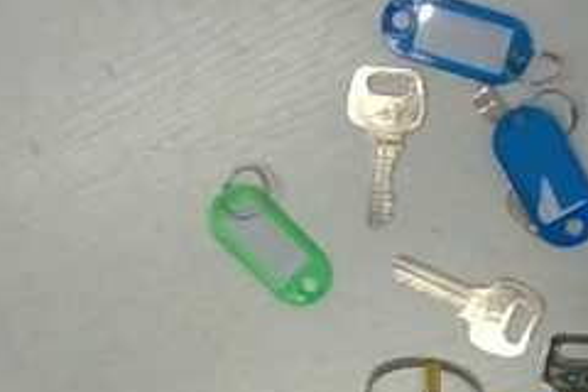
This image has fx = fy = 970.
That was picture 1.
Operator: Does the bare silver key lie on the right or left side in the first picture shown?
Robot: right
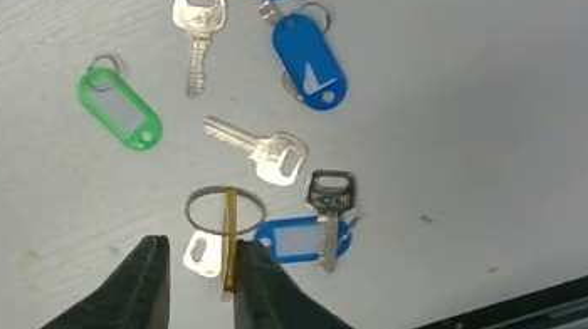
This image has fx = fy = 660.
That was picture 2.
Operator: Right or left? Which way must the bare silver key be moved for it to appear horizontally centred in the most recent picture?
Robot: right
